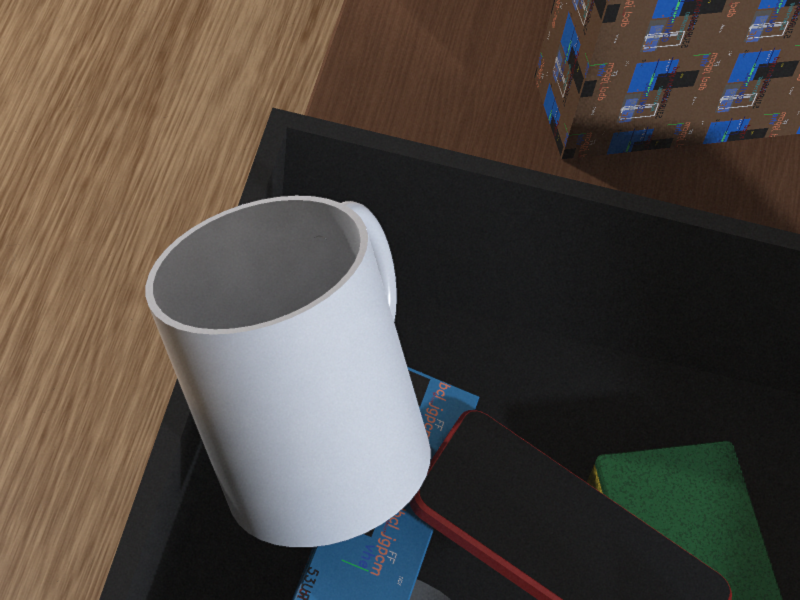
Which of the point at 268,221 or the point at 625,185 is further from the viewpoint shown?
the point at 625,185

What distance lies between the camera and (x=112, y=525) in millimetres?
1524

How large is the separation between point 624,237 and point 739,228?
0.054 metres

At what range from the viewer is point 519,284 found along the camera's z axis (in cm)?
82.9

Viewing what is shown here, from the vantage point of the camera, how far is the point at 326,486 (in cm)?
64.5

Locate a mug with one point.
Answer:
[297,379]

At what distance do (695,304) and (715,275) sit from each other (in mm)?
27

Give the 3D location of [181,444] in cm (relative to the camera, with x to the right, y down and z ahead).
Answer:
(-9.1, 6.0, 67.9)

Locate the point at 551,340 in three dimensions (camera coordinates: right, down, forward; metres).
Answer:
(0.080, 0.021, 0.857)

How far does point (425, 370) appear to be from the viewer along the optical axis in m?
0.839

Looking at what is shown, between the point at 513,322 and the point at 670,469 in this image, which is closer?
the point at 670,469

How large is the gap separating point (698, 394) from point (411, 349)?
15.1 cm

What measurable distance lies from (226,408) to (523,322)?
0.266 m

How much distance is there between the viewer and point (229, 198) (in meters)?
1.744

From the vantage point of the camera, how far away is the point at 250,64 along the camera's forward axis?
6.066 ft

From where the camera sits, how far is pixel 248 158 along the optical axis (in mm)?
1775

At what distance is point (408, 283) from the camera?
33.47 inches

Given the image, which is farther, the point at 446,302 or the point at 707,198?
the point at 707,198
